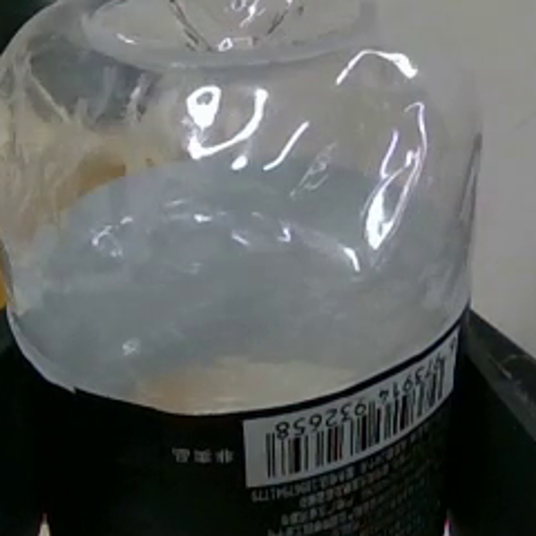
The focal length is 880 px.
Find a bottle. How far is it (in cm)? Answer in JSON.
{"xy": [231, 179], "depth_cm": 10.3}
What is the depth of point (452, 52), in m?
0.616
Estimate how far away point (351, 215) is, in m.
0.103
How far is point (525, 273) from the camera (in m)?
0.698
